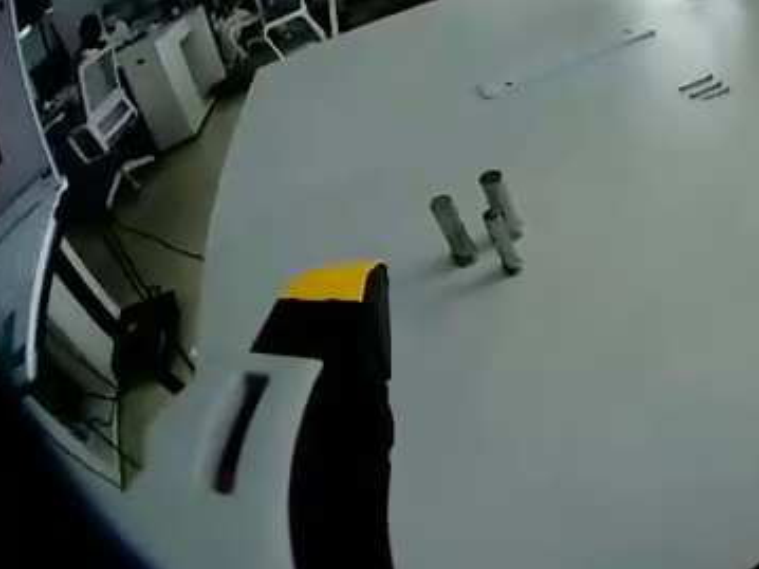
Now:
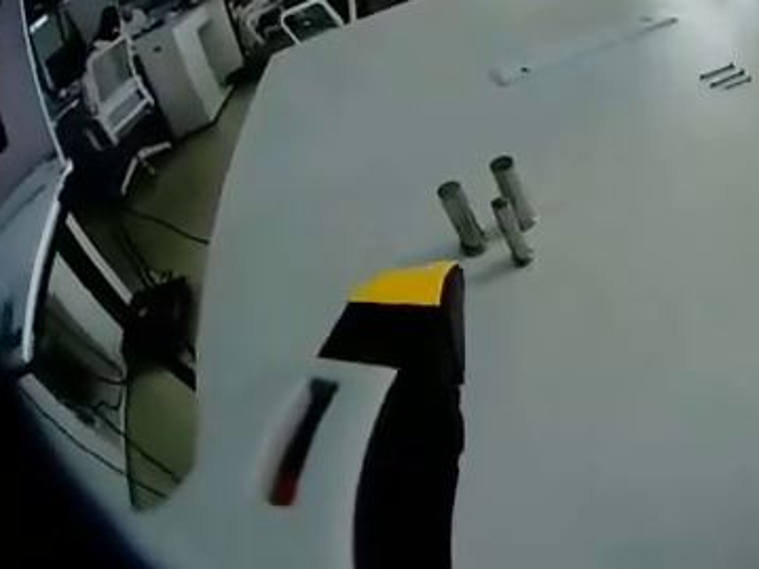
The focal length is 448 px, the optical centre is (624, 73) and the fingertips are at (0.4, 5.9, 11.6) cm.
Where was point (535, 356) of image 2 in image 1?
[527, 360]
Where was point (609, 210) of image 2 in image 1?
[595, 220]
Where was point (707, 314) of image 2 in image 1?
[694, 317]
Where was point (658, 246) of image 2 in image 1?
[643, 254]
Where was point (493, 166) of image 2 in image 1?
[482, 179]
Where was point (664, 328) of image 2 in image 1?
[652, 332]
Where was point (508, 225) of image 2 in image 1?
[499, 236]
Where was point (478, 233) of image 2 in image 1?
[469, 244]
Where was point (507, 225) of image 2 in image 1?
[498, 236]
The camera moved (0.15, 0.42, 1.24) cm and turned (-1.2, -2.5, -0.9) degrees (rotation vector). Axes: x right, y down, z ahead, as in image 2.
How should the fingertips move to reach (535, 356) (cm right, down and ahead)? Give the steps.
Same point in image 1: (527, 360)
Lens distortion: too large to triangulate
Depth by eye ≈ 24.6 cm
Right of the camera ≈ -5.8 cm
Down from the camera ≈ 18.4 cm
From the fingertips = (right, down, depth) − fingertips = (-5.8, 18.4, 24.6) − (0.4, 5.9, 11.6) = (-6.2, 12.5, 13.0) cm
If I closed now, would that point be between the fingertips? no
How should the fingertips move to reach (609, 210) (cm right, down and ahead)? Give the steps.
Same point in image 1: (595, 220)
Lens distortion: small
Corrected for the turn = (595, 220) rotated by (1.2, 2.5, 0.9) degrees = (613, 209)
Parallax in x = 613 − 609 = 4 px, too small to triangulate
Depth by eye ≈ 36.3 cm
Right of the camera ≈ -1.2 cm
Down from the camera ≈ 11.5 cm
From the fingertips = (right, down, depth) − fingertips = (-1.2, 11.5, 36.3) − (0.4, 5.9, 11.6) = (-1.6, 5.6, 24.7) cm
If I closed now, would that point be between the fingertips? no
